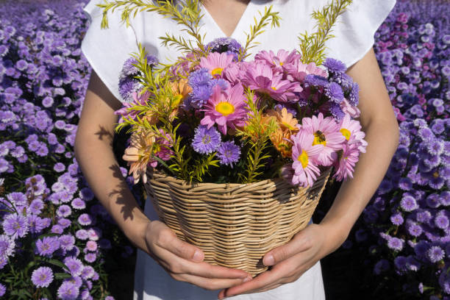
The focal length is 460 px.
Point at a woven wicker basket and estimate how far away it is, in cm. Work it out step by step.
Pixel: (234, 215)
Opposite edges: (156, 211), (309, 218)
Apparent span = sqrt((309 - 156)^2 + (218 - 211)^2) = 153 px
Real span ≈ 19.0 cm
Distance from the camera = focal length * real span / apparent span = 460 * 19.0 / 153 = 57.1 cm
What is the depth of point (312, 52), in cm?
59.7
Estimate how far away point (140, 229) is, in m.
0.69
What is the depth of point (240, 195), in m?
0.53
